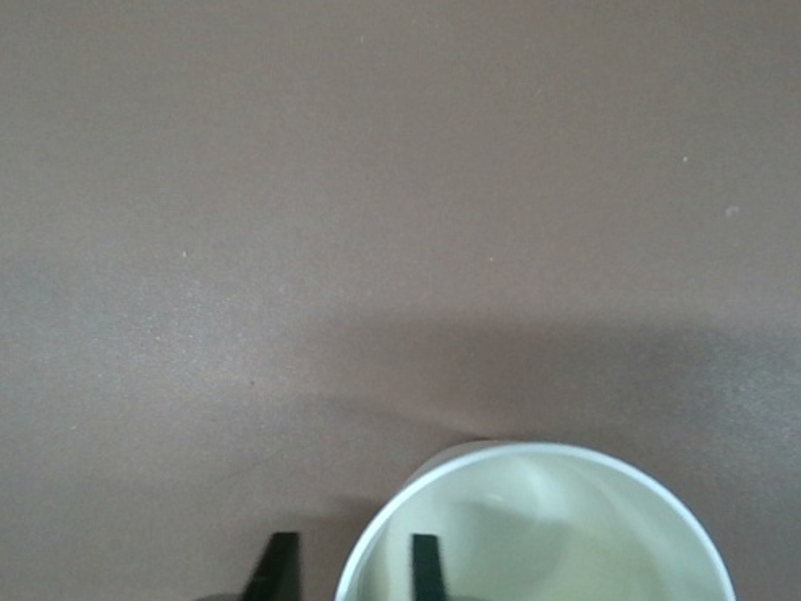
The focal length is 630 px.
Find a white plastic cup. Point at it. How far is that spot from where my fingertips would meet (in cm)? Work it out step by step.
Where the fingertips would meet: at (352, 592), depth ≈ 16.4 cm
White plastic cup: at (557, 533), depth ≈ 19.8 cm
Forward = object depth − fingertip depth = 19.8 − 16.4 = 3.4 cm
Right of the fingertips ≈ 6.3 cm
Down from the fingertips ≈ -0.6 cm
Distance = √(forward² + right² + down²) = √(3.4² + 6.3² + (-0.6)²) = 7.2 cm
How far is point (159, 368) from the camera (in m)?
0.204
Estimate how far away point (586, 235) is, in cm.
20.1
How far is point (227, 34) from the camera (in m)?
0.205
